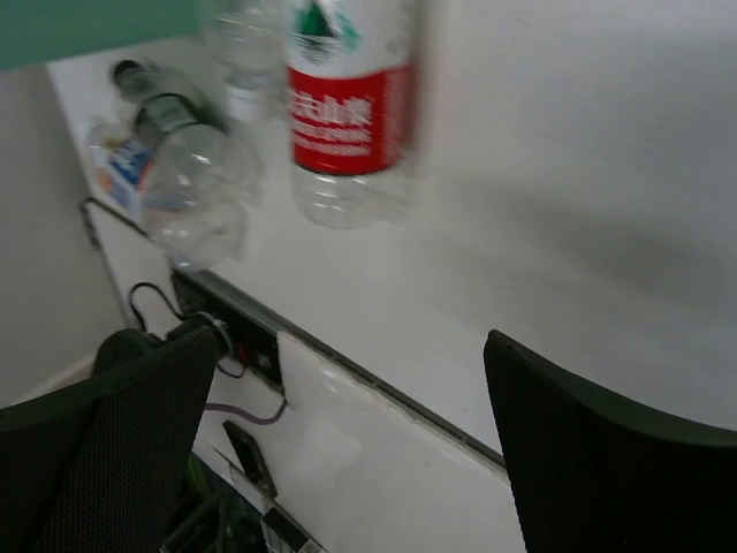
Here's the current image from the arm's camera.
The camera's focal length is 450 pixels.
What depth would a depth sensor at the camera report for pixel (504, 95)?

221 millimetres

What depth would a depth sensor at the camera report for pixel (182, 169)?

331 millimetres

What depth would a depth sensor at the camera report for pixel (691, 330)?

220 millimetres

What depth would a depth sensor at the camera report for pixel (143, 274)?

643 millimetres

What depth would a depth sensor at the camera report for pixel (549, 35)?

197 millimetres

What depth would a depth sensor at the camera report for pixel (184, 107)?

350 millimetres

